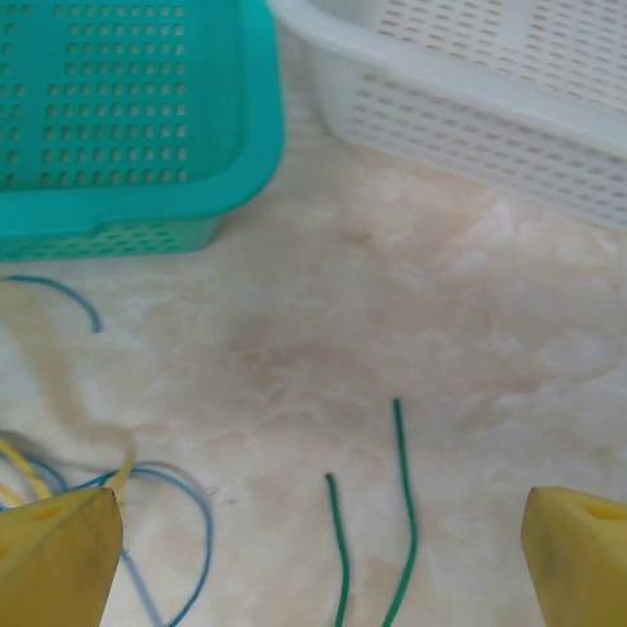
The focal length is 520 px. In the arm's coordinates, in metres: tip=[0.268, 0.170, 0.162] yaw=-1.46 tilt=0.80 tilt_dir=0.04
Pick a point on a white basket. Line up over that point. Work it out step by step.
White basket: at (516, 145)
Going straight down, the gripper lands at: (298, 507)
Gap right in the image ~ 0.098 m
Gap up in the image ~ 0.157 m
Image right, in the arm's axes = (cos(yaw), sin(yaw)) = (cos(-1.46), sin(-1.46)) = (0.111, -0.994)
Image up, in the arm's axes = (-sin(yaw), cos(yaw)) = (0.994, 0.111)
Move = gap right * image right + gap up * image up = 0.098 * (0.111, -0.994) + 0.157 * (0.994, 0.111) = (0.167, -0.080) m
Target = tip + move = (0.268, 0.170) + (0.167, -0.080) = (0.435, 0.090) m
Length of the move = sqrt(0.167**2 + (-0.080)**2) = 0.185 m
Lined up before the move (within 0.02 m)? 0.185 >= 0.02, so no
